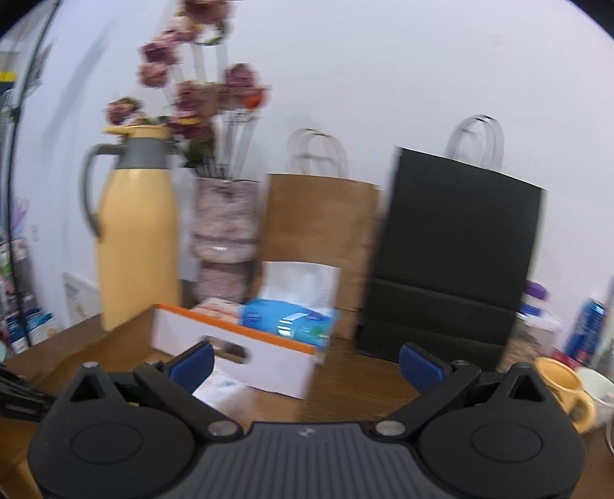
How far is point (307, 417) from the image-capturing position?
11.81 inches

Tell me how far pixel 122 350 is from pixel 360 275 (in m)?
0.380

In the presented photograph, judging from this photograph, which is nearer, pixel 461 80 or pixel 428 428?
pixel 428 428

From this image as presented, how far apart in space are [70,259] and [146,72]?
0.890m

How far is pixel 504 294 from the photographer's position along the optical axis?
0.368m

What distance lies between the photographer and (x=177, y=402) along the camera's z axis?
0.209ft

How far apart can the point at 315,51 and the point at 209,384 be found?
0.615m

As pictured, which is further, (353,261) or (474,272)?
(353,261)

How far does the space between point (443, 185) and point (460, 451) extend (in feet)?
1.336

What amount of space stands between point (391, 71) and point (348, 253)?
37.0 cm

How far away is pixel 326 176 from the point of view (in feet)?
1.549

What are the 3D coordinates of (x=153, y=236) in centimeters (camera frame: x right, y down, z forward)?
(-21.0, -5.5, 34.7)

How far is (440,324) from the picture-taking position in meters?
0.407

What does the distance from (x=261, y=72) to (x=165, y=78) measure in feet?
0.671

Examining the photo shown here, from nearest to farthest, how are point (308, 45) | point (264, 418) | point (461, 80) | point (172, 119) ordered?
point (264, 418), point (172, 119), point (461, 80), point (308, 45)

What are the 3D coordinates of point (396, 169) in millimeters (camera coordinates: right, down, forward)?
(131, -158, 387)

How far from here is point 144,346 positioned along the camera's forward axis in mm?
329

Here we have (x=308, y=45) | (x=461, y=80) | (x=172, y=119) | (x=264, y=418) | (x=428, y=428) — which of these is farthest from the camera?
(x=308, y=45)

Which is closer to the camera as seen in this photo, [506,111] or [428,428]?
[428,428]

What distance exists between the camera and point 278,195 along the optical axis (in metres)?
0.515

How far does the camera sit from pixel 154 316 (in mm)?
346

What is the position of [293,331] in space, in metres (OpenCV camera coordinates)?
(-0.019, 0.077, 0.394)

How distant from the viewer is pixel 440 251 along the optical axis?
0.390m
